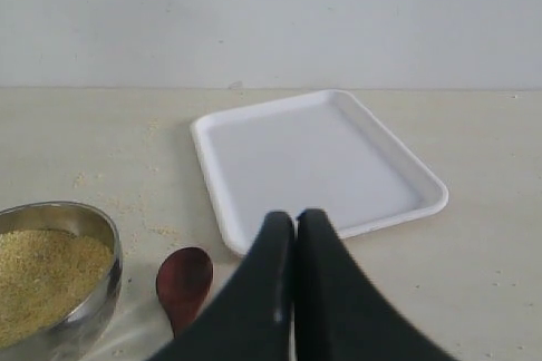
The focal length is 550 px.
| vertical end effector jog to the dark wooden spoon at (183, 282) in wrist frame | Down 190 mm. |
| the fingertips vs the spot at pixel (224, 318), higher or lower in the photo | Higher. |
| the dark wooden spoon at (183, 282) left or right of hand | Left. |
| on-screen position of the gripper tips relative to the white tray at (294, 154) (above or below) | Below. |
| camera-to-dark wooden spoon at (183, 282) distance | 400 mm. |
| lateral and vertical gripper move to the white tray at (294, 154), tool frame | Right 1 mm and down 176 mm. |
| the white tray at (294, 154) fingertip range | 447 mm. |
